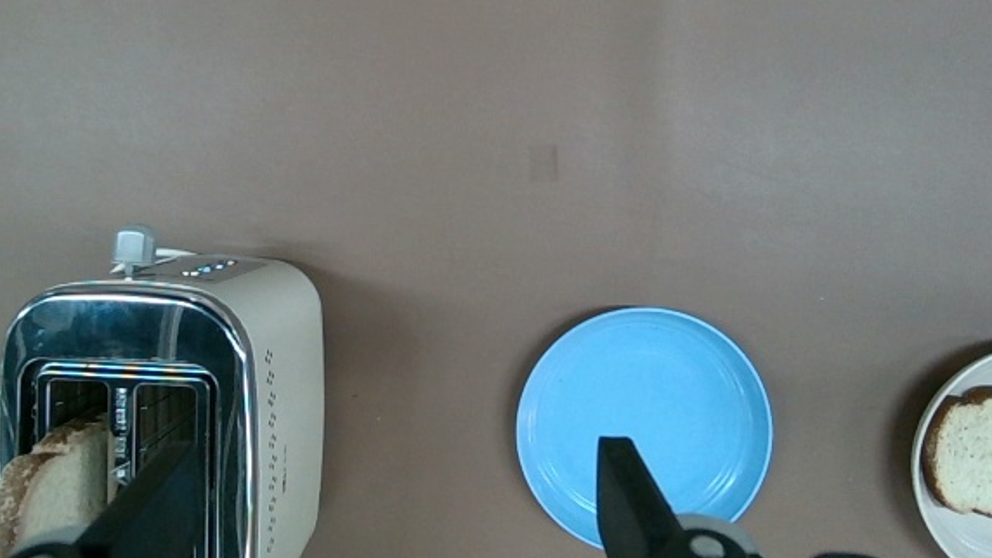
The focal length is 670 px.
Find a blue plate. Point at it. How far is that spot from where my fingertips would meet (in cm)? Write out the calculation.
Where the fingertips would meet: pixel (404, 455), depth ≈ 16.4 cm
Blue plate: pixel (644, 411), depth ≈ 53.8 cm
Ahead = object depth - fingertip depth = 53.8 - 16.4 = 37.4 cm
Right of the fingertips ≈ 16.9 cm
Down from the fingertips ≈ 10.6 cm
Straight-line distance = √(ahead² + right² + down²) = √(37.4² + 16.9² + 10.6²) = 42.4 cm
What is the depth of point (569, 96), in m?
0.543
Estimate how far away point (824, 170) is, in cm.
53.4
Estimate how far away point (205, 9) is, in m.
0.557
